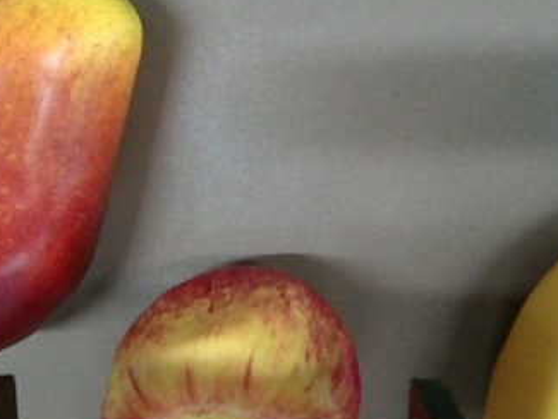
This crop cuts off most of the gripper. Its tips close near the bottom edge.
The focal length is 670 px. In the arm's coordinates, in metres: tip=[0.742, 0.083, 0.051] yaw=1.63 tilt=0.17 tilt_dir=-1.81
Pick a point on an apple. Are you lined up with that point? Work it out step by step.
Apple: pixel (230, 416)
Spot straight below the gripper: (212, 415)
Offset right in the picture ≈ 0.007 m
Offset up in the picture ≈ 0.006 m
Picture right, in the arm's axes = (cos(yaw), sin(yaw)) = (cos(1.63), sin(1.63)) = (-0.059, 0.998)
Picture up, in the arm's axes = (-sin(yaw), cos(yaw)) = (-0.998, -0.059)
Move = offset right × picture right + offset up × picture up = 0.007 × (-0.059, 0.998) + 0.006 × (-0.998, -0.059) = (-0.006, 0.007) m
Target = tip + move = (0.742, 0.083) + (-0.006, 0.007) = (0.736, 0.090) m
Distance to move = √((-0.006)² + 0.007²) = 0.009 m
Lined up (within 0.02 m)? 0.009 < 0.02, so yes
